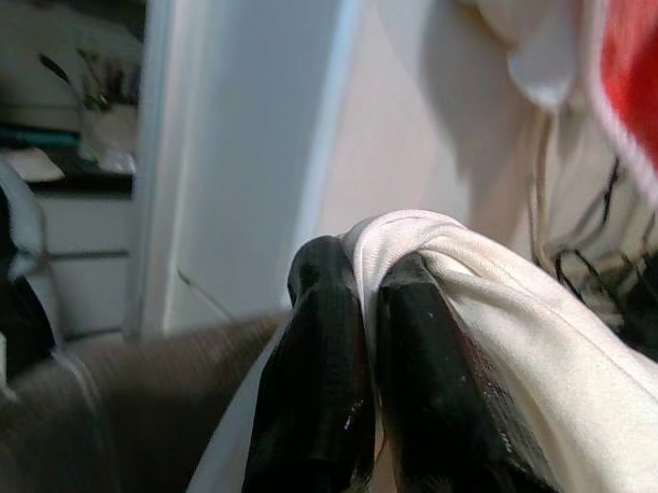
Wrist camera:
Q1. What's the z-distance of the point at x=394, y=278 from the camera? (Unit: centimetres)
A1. It's 7.8 centimetres away.

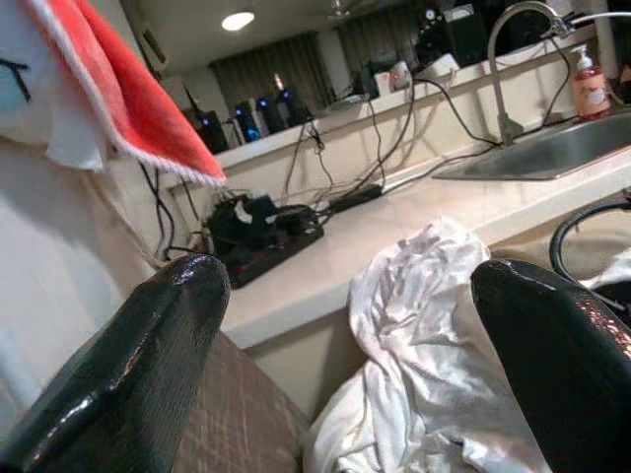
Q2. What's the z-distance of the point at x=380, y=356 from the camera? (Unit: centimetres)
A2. It's 38.1 centimetres away.

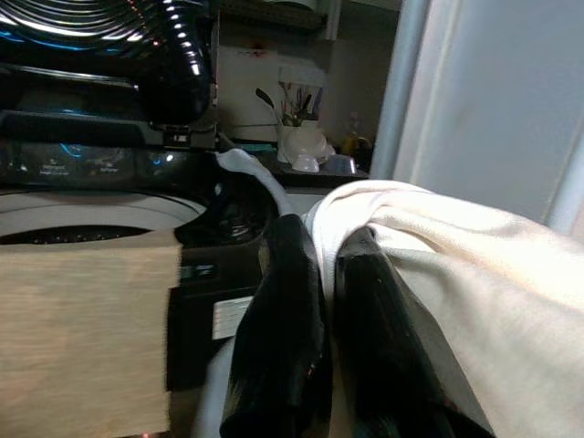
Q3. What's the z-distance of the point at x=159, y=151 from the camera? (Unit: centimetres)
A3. It's 67.2 centimetres away.

